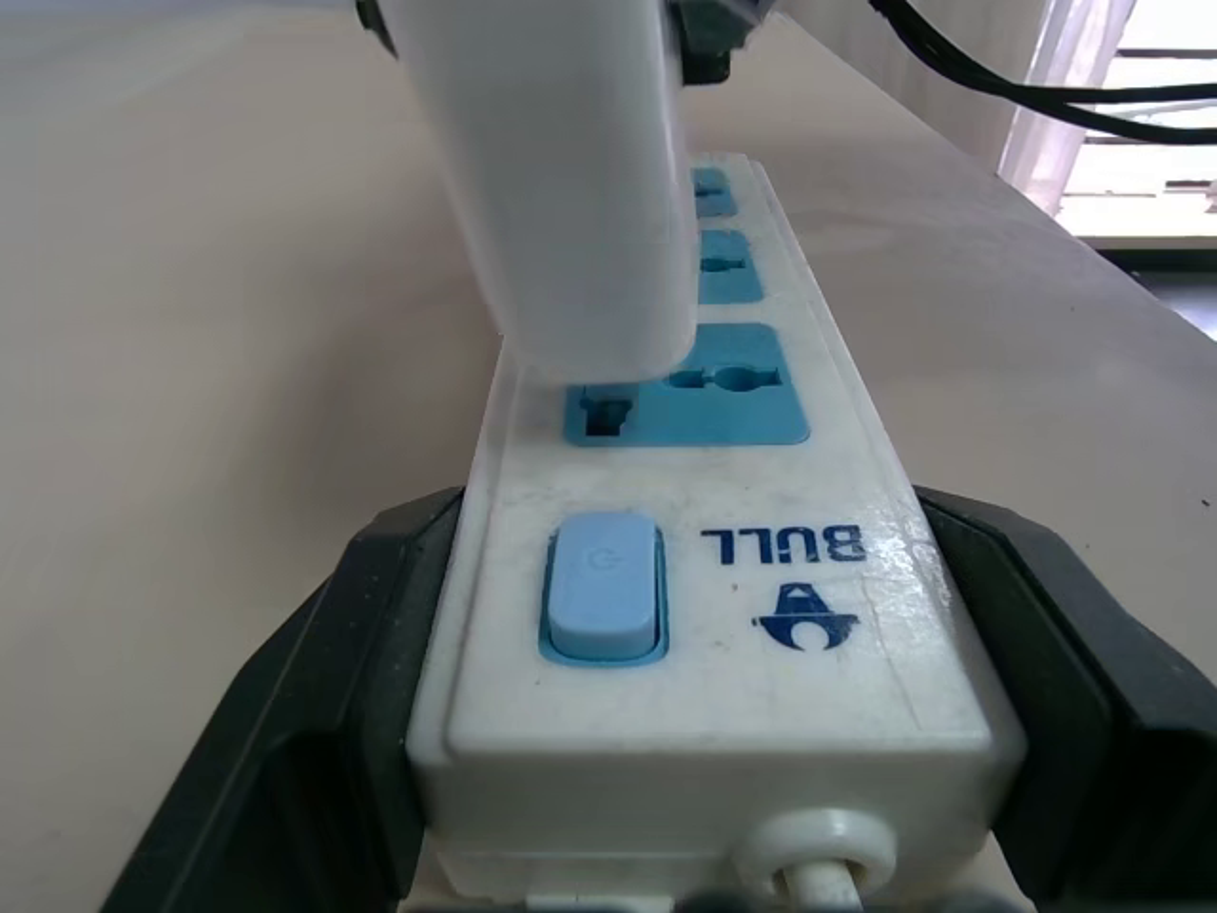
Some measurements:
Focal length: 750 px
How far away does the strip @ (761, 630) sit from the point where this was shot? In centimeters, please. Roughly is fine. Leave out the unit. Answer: 7
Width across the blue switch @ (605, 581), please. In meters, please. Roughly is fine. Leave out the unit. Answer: 0.01
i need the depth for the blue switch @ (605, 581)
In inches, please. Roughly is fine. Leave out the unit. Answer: 3
